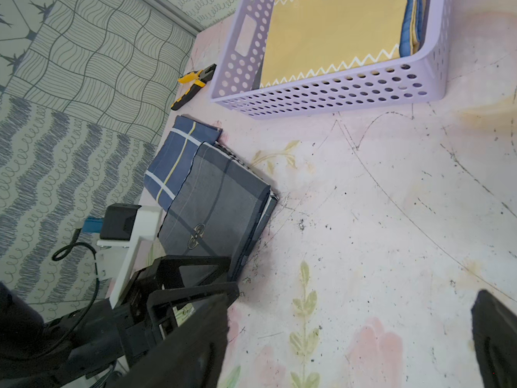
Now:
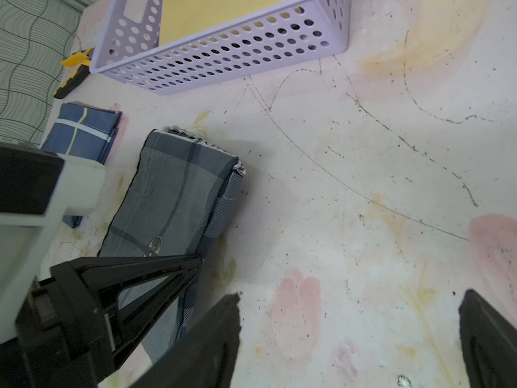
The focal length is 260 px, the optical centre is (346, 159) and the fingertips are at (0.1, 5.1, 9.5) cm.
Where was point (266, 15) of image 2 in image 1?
[372, 70]
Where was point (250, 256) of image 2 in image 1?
[331, 293]
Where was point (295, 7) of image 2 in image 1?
[402, 64]
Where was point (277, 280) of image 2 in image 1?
[357, 326]
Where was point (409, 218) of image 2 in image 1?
[512, 299]
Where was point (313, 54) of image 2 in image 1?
[407, 100]
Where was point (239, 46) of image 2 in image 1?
[337, 90]
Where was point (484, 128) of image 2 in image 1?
out of view
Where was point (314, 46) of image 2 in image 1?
[410, 94]
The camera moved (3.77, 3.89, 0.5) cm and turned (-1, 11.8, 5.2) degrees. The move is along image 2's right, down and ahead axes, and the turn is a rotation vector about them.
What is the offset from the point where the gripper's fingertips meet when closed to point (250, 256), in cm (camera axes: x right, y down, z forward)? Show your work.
Match in image 1: (331, 293)
Lens distortion: small
With the camera's turn undone = (331, 293) rotated by (1, -11.8, -5.2) degrees = (289, 294)
Parallax in x = 289 - 250 = 39 px
Pixels from centre = 289 - 346 = -57 px
Depth = (focal length * move right - pixels from centre * move ahead) / parallax = (260 * 3.77 - (-57) * 0.5) / 39 = (980.2 - (-28.5)) / 39 = 1008.7 / 39 = 25.9 cm
Right of the camera ≈ -9.5 cm
Down from the camera ≈ 9.0 cm
From the fingertips = (right, down, depth) - fingertips = (-9.5, 9.0, 25.9) - (0.1, 5.1, 9.5) = (-9.6, 3.9, 16.4) cm
If I closed now, would that point be between the fingertips? no
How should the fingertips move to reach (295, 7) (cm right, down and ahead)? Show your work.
Match in image 1: (402, 64)
Lens distortion: small
With the camera's turn undone = (402, 64) rotated by (1, -11.8, -5.2) degrees = (339, 58)
Parallax in y = 58 - 7 = 51 px
Pixels from centre = 58 - 159 = -101 px
Depth = (focal length * move down - pixels from centre * move ahead) / parallax = (260 * 3.89 - (-101) * 0.5) / 51 = (1011.4 - (-50.5)) / 51 = 1061.9 / 51 = 20.8 cm
Right of the camera ≈ -4.1 cm
Down from the camera ≈ -11.4 cm
From the fingertips = (right, down, depth) - fingertips = (-4.1, -11.4, 20.8) - (0.1, 5.1, 9.5) = (-4.2, -16.5, 11.3) cm
If I closed now, would that point be between the fingertips? no
